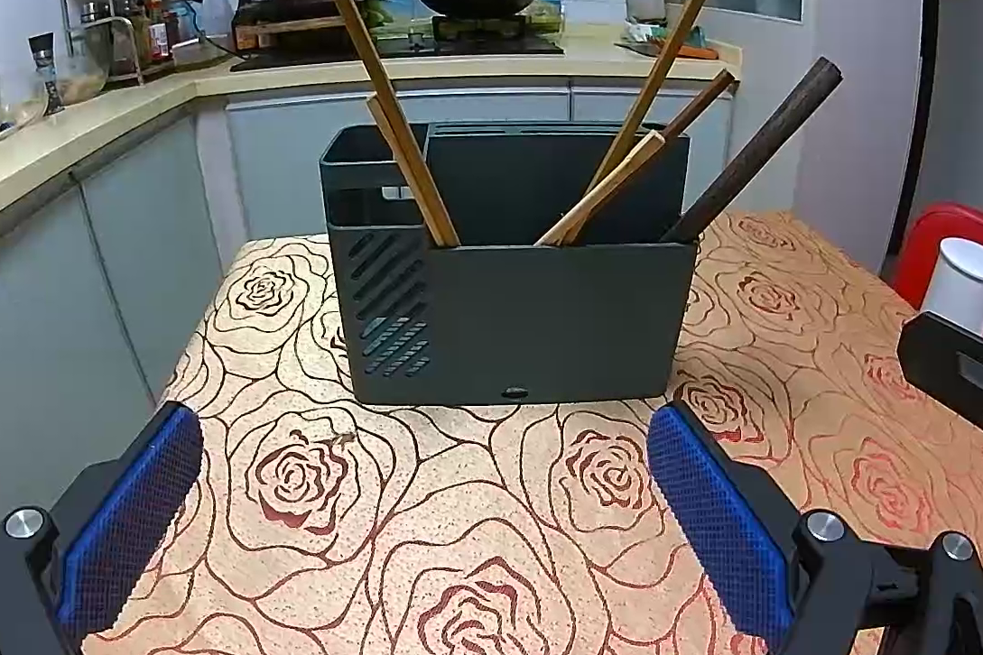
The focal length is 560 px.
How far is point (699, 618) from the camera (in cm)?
19.4
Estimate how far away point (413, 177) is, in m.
0.268
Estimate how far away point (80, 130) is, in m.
0.755
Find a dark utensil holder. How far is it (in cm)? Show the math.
Location: (494, 318)
Endpoints: (334, 267), (695, 259)
Size in the image = sqrt((695 - 334)^2 + (267 - 259)^2) = 361 px
Actual size ≈ 20.5 cm
Distance from the camera = focal length * actual size / size in the image = 560 * 20.5 / 361 = 31.8 cm
